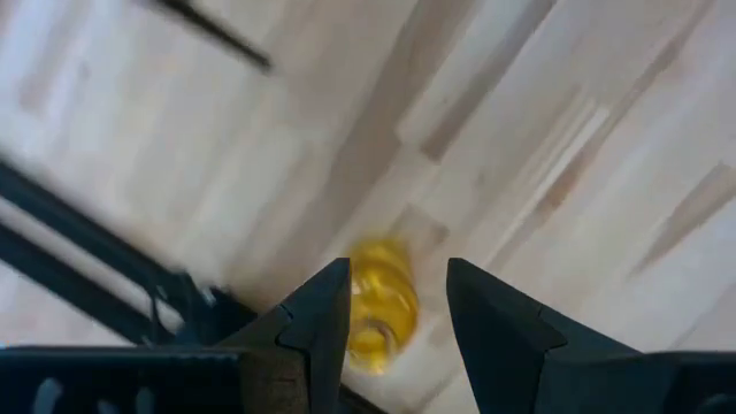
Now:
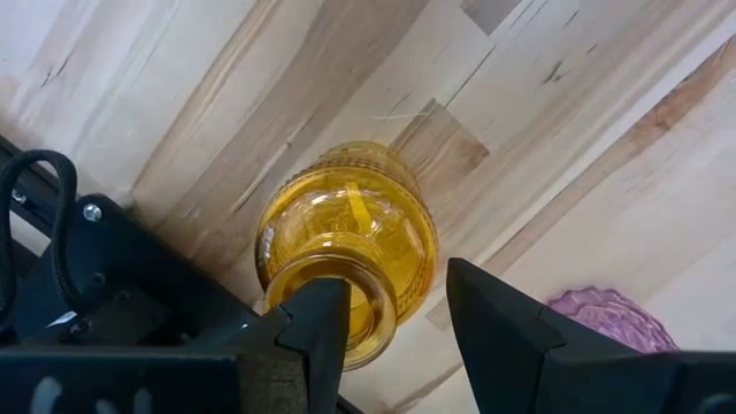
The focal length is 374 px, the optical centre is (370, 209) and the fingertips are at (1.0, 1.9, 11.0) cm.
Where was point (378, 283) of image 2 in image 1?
[385, 326]
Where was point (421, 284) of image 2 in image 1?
[410, 328]
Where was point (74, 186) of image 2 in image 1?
[191, 281]
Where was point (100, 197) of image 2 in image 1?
[210, 286]
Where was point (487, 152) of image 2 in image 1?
[448, 232]
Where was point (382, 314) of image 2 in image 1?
[388, 343]
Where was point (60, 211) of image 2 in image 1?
[189, 299]
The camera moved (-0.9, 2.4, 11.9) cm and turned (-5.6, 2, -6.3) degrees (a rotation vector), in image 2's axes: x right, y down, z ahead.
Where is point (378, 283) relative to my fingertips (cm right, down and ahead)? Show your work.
In image 1: (385, 326)
Lens distortion: small, but the point shifts too little to triangulate reliably
Depth by eye ≈ 9.8 cm
Right of the camera = (x - centre x) × depth / focal length = (378 - 370) × 9.8 / 374 = 0.2 cm
Down from the camera = (y - centre y) × depth / focal length = (283 - 209) × 9.8 / 374 = 1.9 cm
Offset = (right, down, depth) - fingertips = (0.2, 1.9, 9.8) - (1.0, 1.9, 11.0) = (-0.8, 0.0, -1.2) cm
Is that point where the fingertips would close? yes
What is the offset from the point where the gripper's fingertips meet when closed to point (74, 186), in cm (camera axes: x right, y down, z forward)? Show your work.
In image 1: (191, 281)
Lens distortion: small
With the camera's turn undone = (191, 281) rotated by (5.6, -2, 6.3) degrees = (172, 224)
Parallax in x = 172 - 74 = 98 px
Pixels from centre = 172 - 370 = -198 px
Depth = (focal length × move right - pixels from centre × move ahead) / parallax = (374 × (-0.9) - (-198) × 11.9) / 98 = (-336.6 - (-2356.2)) / 98 = 2019.6 / 98 = 20.6 cm
Right of the camera ≈ -16.6 cm
Down from the camera ≈ -1.3 cm
Offset = (right, down, depth) - fingertips = (-16.6, -1.3, 20.6) - (1.0, 1.9, 11.0) = (-17.6, -3.2, 9.6) cm
Is that point where the fingertips would close? no
